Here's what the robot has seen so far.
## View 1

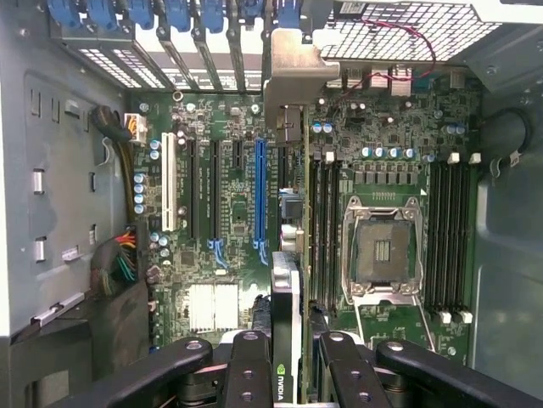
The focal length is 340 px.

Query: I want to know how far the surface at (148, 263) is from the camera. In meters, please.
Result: 0.306 m
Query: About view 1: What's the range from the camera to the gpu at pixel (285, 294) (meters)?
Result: 0.129 m
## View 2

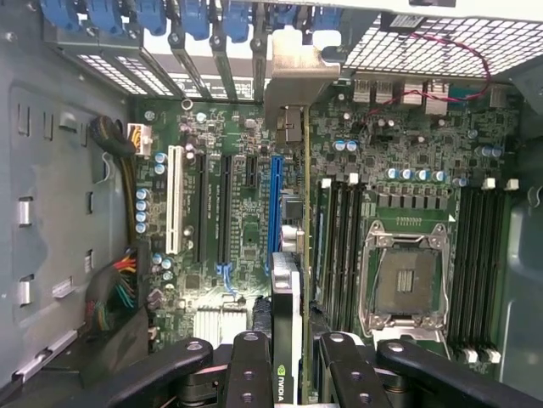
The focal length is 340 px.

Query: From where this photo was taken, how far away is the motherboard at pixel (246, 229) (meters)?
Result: 0.281 m
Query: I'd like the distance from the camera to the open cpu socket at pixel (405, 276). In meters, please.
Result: 0.288 m
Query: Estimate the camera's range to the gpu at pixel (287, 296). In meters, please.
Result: 0.132 m
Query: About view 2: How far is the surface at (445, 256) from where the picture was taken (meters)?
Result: 0.288 m
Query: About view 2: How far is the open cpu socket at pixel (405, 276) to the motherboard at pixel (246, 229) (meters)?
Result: 0.144 m
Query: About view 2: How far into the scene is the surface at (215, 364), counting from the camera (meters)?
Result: 0.096 m
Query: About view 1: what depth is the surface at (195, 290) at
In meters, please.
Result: 0.307 m
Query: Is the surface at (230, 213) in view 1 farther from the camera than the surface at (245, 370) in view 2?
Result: Yes
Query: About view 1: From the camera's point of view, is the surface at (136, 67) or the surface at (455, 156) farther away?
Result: The surface at (455, 156)
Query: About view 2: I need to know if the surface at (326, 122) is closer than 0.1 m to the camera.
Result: No
